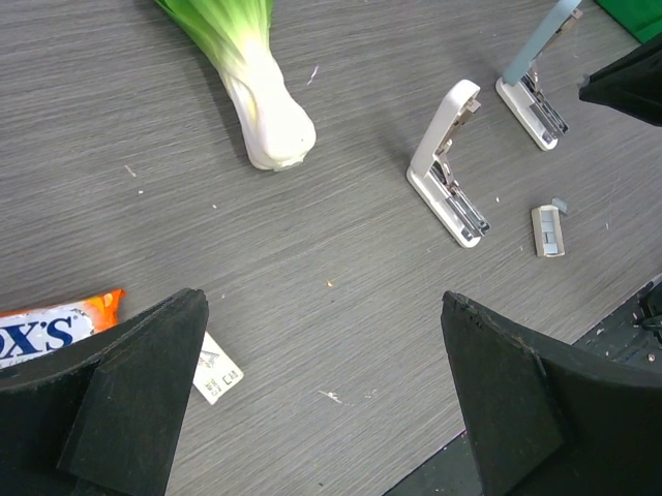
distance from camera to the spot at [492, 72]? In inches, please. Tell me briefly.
The camera sees the spot at [492, 72] at a depth of 18.7 inches.

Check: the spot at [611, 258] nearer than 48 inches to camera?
yes

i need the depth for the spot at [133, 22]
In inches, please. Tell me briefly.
The camera is separated from the spot at [133, 22] by 12.8 inches.

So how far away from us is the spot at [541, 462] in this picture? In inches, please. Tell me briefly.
The spot at [541, 462] sits 3.2 inches from the camera.

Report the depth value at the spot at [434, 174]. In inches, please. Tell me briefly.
The depth of the spot at [434, 174] is 15.1 inches.

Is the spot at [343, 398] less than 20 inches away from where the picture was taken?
yes

